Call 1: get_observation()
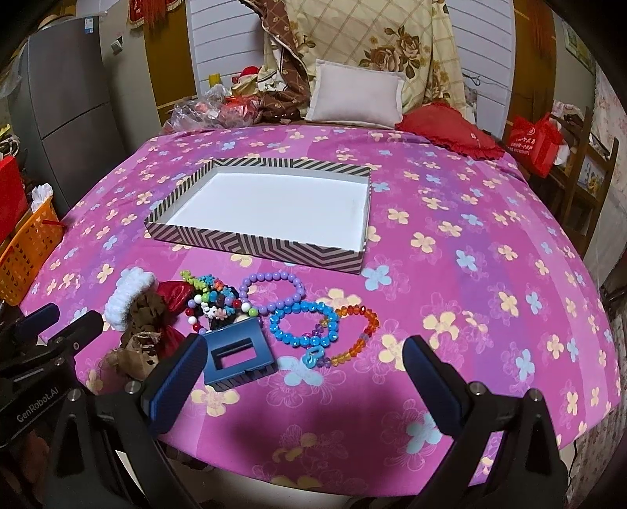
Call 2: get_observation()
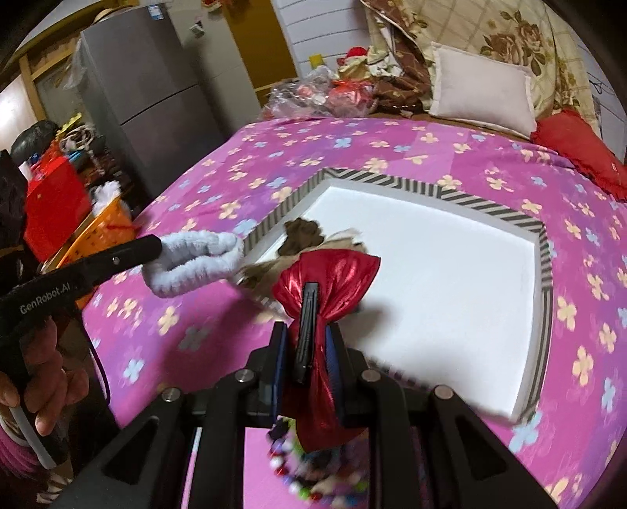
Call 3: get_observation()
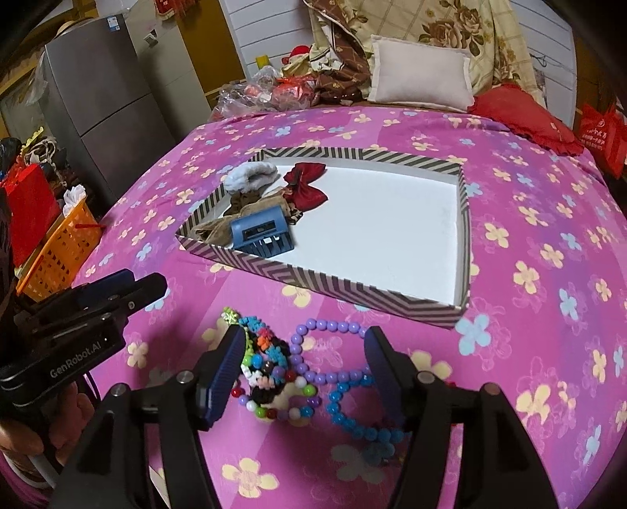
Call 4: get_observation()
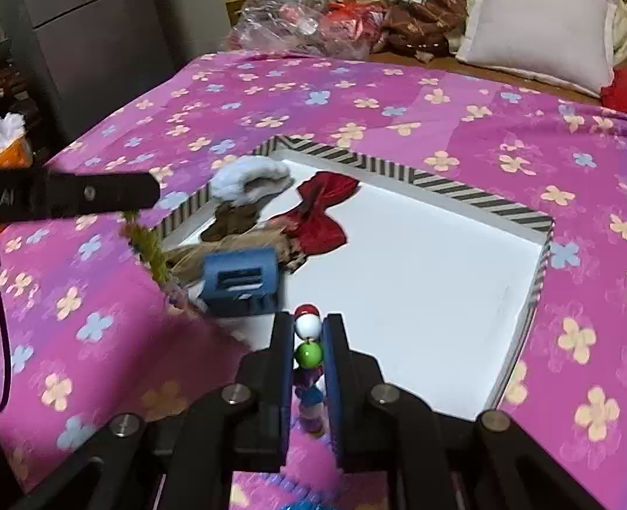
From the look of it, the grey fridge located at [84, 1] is 85.3 cm from the camera.
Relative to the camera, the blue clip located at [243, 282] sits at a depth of 29.5 cm.
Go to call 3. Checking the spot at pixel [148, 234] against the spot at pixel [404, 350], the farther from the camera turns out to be the spot at pixel [148, 234].
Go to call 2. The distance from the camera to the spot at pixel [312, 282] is 12.6 cm.
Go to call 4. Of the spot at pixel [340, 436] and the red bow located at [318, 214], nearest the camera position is the spot at pixel [340, 436].
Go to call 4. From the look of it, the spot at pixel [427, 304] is 27.3 cm from the camera.
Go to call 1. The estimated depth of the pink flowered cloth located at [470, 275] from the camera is 26.5 cm.
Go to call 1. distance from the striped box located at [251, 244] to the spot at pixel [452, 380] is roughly 25.4 cm
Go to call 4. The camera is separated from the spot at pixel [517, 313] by 25.0 cm.
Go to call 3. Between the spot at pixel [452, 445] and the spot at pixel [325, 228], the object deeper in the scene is the spot at pixel [325, 228].
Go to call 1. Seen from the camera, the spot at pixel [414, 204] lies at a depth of 37.4 cm.
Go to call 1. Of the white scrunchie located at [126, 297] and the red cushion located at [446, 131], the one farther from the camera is the red cushion.
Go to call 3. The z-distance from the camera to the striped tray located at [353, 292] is 18.8 cm.
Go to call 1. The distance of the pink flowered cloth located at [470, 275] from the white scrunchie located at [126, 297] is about 42.9 cm.
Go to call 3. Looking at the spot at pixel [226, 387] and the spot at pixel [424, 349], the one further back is the spot at pixel [424, 349].
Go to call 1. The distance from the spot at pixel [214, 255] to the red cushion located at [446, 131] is 81.2 cm.
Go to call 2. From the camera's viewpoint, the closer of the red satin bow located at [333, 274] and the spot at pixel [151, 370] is the red satin bow located at [333, 274].
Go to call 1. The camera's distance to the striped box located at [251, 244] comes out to 28.3 cm.
